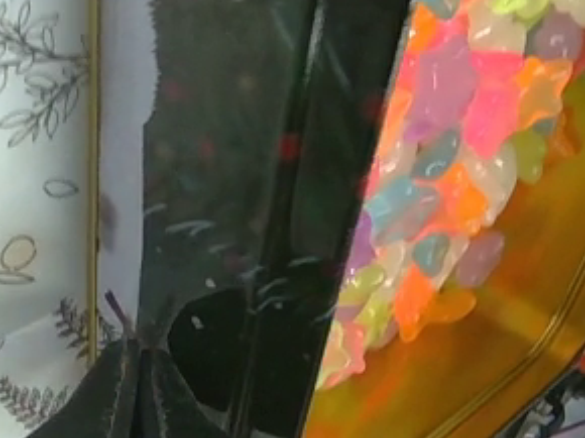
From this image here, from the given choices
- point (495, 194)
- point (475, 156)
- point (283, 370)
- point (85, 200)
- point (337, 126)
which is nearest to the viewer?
point (337, 126)

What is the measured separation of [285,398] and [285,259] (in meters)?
0.025

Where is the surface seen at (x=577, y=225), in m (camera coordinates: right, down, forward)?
(0.091, 0.003, 0.276)

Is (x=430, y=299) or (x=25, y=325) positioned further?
(x=430, y=299)

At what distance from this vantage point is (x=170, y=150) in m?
0.121

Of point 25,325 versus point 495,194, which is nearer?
point 25,325

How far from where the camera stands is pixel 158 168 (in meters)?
0.124

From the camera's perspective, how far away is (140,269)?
0.449 feet

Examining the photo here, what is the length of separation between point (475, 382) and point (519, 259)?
4.4 cm

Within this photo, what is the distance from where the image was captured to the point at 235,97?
0.108 metres

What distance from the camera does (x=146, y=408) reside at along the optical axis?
0.107 meters

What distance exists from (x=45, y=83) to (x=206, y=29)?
33 millimetres

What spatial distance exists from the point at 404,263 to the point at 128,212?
0.106 m

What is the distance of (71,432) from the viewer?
93mm

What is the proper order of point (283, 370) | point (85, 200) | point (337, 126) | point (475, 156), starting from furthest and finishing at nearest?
point (475, 156) > point (85, 200) > point (283, 370) > point (337, 126)

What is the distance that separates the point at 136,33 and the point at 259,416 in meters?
0.062

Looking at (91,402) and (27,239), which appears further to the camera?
(27,239)

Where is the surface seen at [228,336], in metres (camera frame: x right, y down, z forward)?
(-0.010, 0.018, 0.124)

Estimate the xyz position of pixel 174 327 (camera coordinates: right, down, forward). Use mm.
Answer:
(-20, 19, 133)

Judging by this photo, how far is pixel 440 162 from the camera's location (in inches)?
8.12

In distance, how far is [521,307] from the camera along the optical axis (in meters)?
0.290

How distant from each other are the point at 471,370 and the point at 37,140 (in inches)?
7.35

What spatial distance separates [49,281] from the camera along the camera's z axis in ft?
0.481
